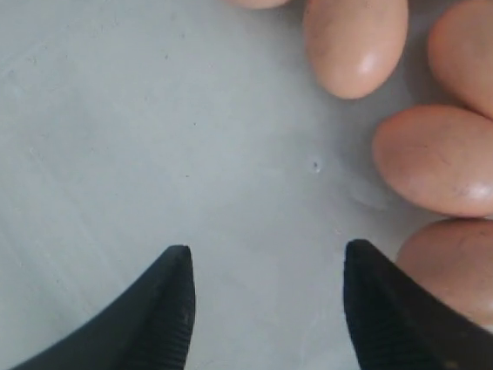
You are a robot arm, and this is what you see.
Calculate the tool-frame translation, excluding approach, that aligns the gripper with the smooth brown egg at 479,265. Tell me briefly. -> Shift 8.0 centimetres to the right and 2.1 centimetres down.
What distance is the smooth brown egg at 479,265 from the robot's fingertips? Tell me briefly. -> 9.0 centimetres from the fingertips.
